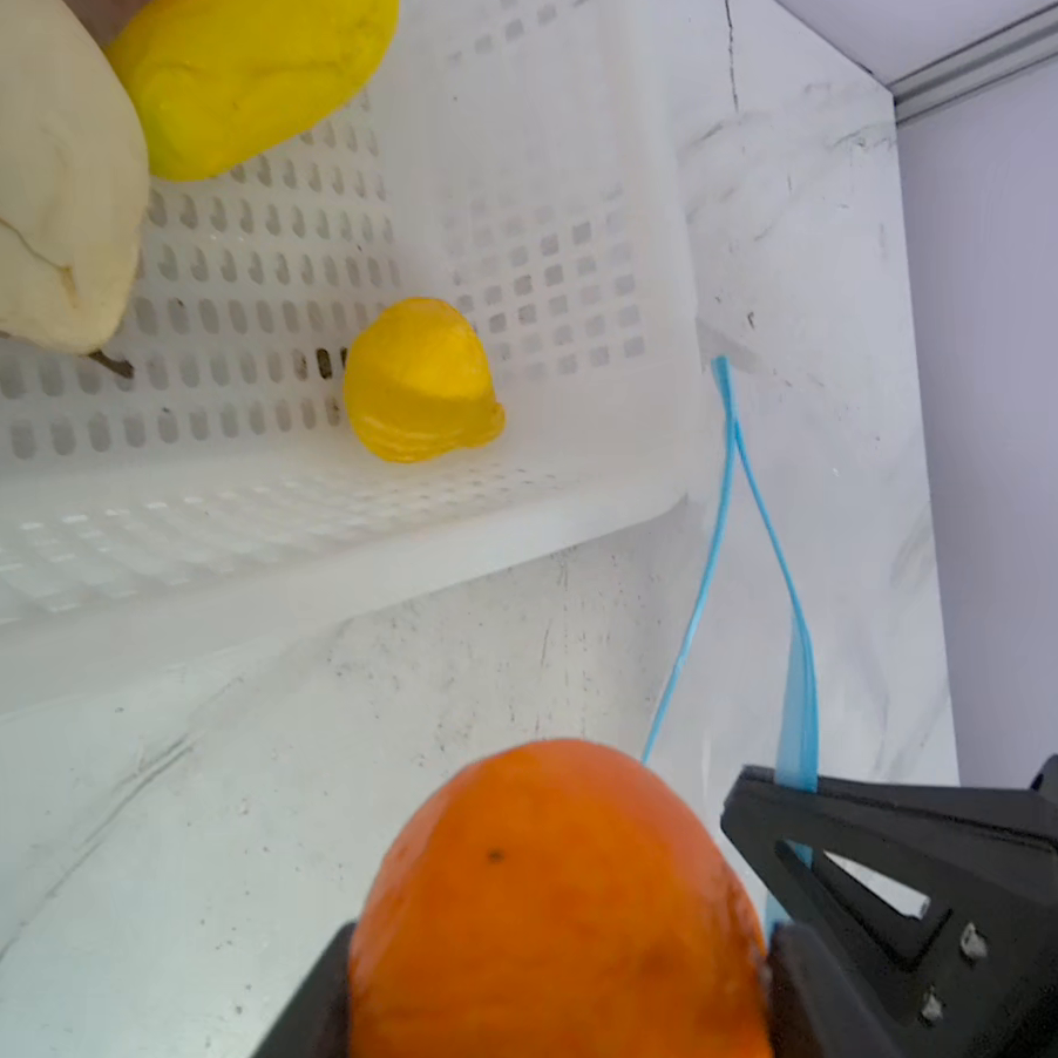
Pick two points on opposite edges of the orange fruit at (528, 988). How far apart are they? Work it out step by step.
Actual size ≈ 4.1 cm
Edge pixels: (350, 988), (764, 988)
Size in the image = 764 − 350 = 414 px
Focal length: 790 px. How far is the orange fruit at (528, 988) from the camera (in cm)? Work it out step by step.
Distance from the camera = focal length × actual size / size in the image = 790 × 4.1 / 414 = 7.8 cm
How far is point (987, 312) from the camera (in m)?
0.727
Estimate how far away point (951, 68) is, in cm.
72.0
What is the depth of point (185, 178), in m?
0.235
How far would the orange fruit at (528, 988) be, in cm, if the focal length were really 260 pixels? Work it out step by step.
Distance from the camera = focal length × actual size / size in the image = 260 × 4.1 / 414 = 2.6 cm
